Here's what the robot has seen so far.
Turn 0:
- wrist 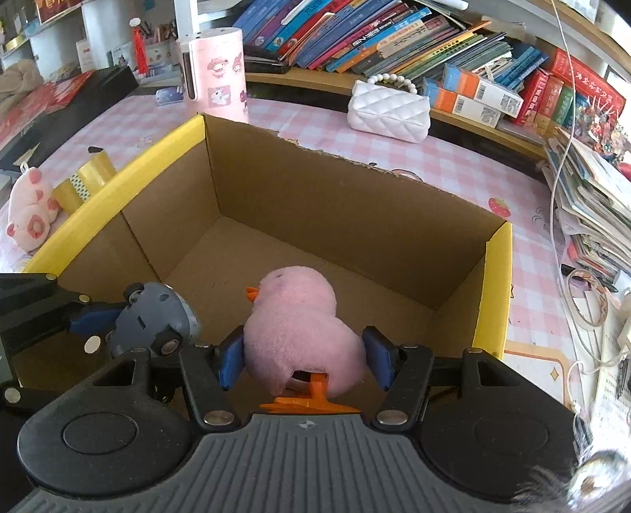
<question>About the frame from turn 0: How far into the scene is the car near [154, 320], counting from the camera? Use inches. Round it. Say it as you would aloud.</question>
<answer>Five inches.</answer>
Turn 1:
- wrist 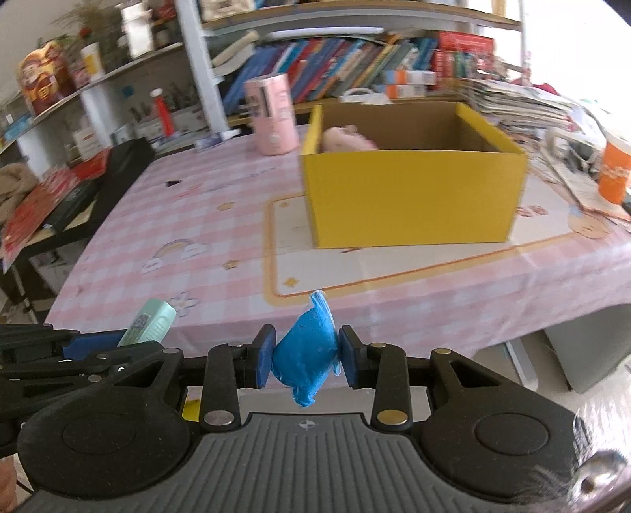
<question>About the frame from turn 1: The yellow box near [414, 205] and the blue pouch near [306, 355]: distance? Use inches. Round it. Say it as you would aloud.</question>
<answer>Nine inches.</answer>
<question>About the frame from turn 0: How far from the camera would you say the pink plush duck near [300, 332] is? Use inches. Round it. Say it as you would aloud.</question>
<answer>Five inches.</answer>
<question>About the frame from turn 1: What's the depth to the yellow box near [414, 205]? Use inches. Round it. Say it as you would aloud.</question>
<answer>Eleven inches.</answer>
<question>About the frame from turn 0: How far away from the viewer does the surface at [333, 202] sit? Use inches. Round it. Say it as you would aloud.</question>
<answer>Eight inches.</answer>
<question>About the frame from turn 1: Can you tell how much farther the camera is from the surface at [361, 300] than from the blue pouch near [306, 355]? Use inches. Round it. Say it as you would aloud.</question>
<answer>Six inches.</answer>
